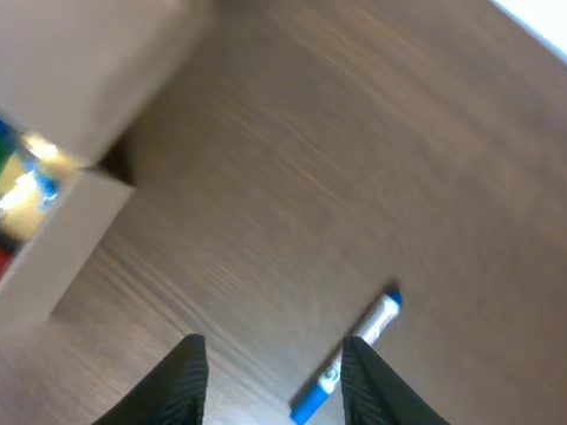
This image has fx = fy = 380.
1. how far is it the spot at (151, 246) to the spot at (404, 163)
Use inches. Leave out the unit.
9
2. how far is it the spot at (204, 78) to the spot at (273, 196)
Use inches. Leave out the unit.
5
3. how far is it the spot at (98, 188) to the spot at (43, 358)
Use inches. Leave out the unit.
7
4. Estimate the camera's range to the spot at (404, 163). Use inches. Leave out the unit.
14
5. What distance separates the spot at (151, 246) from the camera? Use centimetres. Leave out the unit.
33
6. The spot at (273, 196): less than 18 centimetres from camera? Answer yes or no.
no
